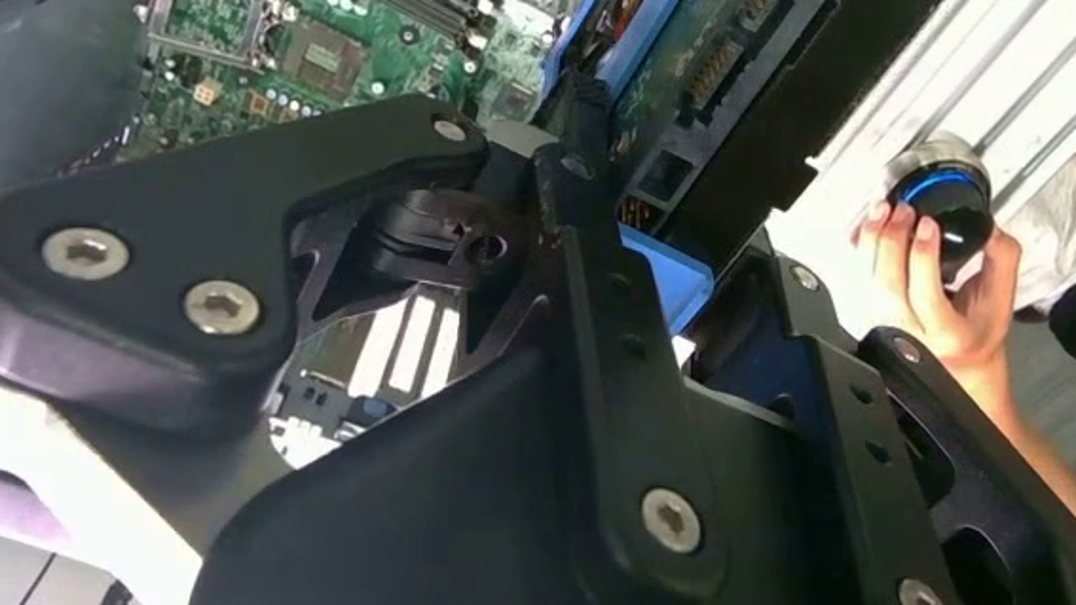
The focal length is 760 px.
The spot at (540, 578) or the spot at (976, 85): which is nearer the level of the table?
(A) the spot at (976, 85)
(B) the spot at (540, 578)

A

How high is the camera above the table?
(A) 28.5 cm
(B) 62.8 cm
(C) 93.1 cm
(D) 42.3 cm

D

